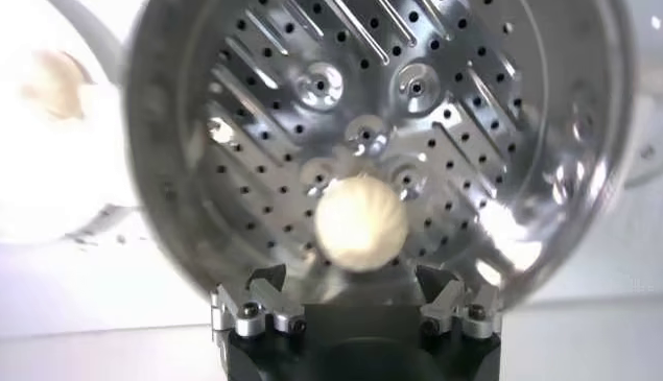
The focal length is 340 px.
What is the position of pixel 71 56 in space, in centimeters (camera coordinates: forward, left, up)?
(38.5, 29.2, 15.0)

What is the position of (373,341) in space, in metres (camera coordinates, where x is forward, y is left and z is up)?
(0.138, -0.017, -0.062)

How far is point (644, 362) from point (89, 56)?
725 millimetres

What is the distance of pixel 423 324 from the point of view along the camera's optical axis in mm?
148

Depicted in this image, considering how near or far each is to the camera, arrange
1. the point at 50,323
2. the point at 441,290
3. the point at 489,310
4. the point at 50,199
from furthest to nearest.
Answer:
the point at 50,323 > the point at 50,199 > the point at 441,290 > the point at 489,310

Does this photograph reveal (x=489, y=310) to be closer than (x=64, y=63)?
Yes

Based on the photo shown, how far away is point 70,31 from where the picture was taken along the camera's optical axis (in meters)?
0.373

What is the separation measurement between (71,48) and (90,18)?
0.130ft

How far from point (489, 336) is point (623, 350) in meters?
0.410

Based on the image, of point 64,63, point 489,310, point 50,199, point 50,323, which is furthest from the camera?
point 50,323

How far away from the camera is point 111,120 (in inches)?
16.34

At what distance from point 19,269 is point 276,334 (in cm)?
54.6

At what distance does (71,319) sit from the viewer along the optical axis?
0.526m

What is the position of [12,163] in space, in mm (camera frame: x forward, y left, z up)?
(431, 400, 34)

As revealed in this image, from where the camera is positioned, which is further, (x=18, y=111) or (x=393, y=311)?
(x=18, y=111)

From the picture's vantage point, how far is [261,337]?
0.144 metres

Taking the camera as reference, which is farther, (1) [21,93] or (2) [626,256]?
(2) [626,256]

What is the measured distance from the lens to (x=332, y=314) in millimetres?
160

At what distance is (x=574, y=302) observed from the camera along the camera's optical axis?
19.20 inches

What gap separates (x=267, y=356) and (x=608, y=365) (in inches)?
18.03

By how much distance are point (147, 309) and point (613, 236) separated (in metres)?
0.731

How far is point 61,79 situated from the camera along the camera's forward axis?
397mm

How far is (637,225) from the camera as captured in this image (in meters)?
0.517
